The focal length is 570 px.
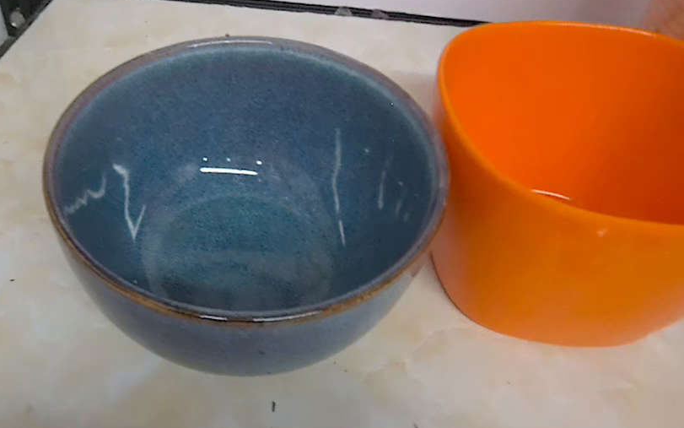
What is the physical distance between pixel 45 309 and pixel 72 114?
0.077 meters

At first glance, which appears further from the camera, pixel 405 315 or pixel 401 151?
pixel 405 315

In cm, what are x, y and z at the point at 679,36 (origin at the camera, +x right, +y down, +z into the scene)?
(13.2, -6.9, 28.0)

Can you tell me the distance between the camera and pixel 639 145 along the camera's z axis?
0.271 m

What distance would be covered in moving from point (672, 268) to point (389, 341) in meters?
0.090

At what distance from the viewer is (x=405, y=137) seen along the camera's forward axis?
21.9cm

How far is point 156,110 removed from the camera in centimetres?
22.8

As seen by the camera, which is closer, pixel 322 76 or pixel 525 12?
pixel 322 76

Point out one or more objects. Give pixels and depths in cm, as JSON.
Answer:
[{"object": "blue bowl", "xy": [243, 215], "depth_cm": 24.6}, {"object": "orange cup", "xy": [602, 188], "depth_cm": 28.5}]

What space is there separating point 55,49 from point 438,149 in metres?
0.265

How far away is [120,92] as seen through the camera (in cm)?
21.0

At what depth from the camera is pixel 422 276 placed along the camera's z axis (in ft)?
0.844

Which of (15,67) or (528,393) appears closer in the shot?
(528,393)

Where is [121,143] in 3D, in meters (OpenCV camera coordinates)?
(-0.089, -0.027, 0.215)

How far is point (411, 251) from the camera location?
17.2cm

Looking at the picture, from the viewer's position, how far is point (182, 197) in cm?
24.1

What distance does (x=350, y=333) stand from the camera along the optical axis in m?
0.176

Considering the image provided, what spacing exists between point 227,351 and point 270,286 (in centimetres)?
6.6
